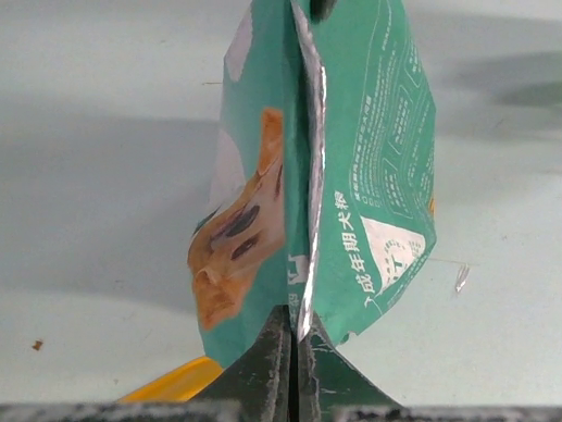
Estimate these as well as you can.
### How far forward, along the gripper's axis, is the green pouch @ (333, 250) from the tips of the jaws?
The green pouch @ (333, 250): 0.026 metres.

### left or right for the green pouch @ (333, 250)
Right, no doubt.

